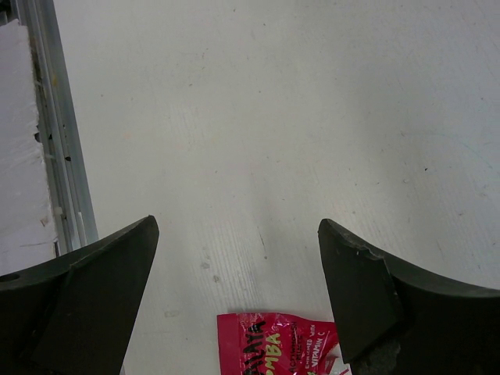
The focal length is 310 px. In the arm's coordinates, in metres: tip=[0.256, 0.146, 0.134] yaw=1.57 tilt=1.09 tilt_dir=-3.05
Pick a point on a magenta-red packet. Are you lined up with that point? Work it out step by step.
Magenta-red packet: pixel (277, 344)
Going straight down, the gripper lands at: (268, 238)
Offset right in the image ≈ 0.008 m
Offset up in the image ≈ -0.083 m
Image right, in the arm's axes = (cos(yaw), sin(yaw)) = (cos(1.57), sin(1.57)) = (0.001, 1.000)
Image up, in the arm's axes = (-sin(yaw), cos(yaw)) = (-1.000, 0.001)
Move = offset right * image right + offset up * image up = 0.008 * (0.001, 1.000) + (-0.083) * (-1.000, 0.001) = (0.083, 0.008) m
Target = tip + move = (0.256, 0.146) + (0.083, 0.008) = (0.339, 0.154) m
Length of the move = sqrt(0.083^2 + 0.008^2) = 0.083 m
Lined up (within 0.02 m)? 0.083 >= 0.02, so no
